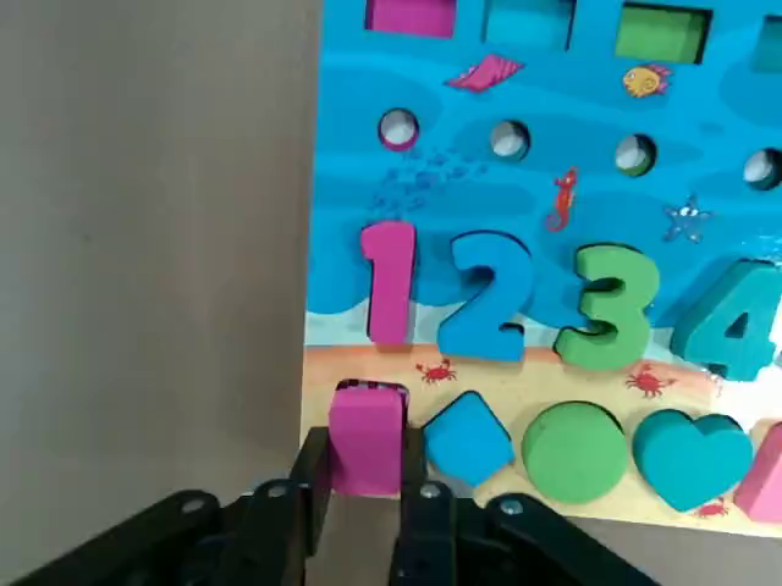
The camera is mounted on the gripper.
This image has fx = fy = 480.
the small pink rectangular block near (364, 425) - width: 2.2 cm.
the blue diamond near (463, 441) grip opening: 2.6 cm.
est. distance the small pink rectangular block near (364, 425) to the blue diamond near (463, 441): 3.3 cm.
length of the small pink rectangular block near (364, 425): 3.6 cm.
